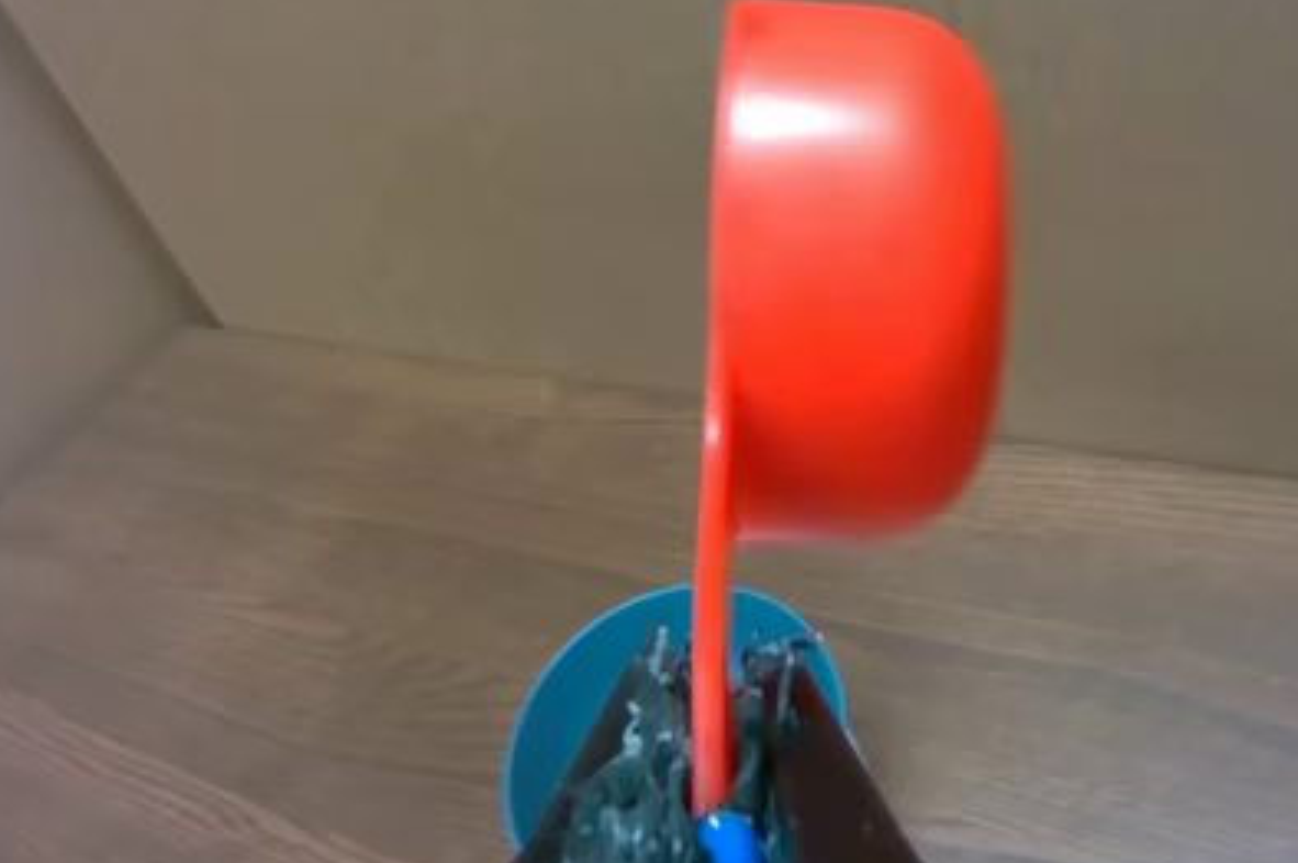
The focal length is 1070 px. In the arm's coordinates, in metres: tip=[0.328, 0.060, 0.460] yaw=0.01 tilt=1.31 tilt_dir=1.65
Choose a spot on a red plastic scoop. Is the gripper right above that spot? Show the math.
Red plastic scoop: at (858, 238)
Where the gripper would land: below the picture
Error right in the picture: about 0.017 m
Error up in the picture: about 0.021 m
Picture right, in the arm's axes = (cos(yaw), sin(yaw)) = (cos(0.01), sin(0.01)) = (1.000, 0.010)
Picture up, in the arm's axes = (-sin(yaw), cos(yaw)) = (-0.010, 1.000)
Move = error right * picture right + error up * picture up = 0.017 * (1.000, 0.010) + 0.021 * (-0.010, 1.000) = (0.017, 0.021) m
Target = tip + move = (0.328, 0.060) + (0.017, 0.021) = (0.345, 0.081) m
Distance to move = sqrt(0.017^2 + 0.021^2) = 0.027 m
Lined up (within 0.02 m)? 0.027 >= 0.02, so no
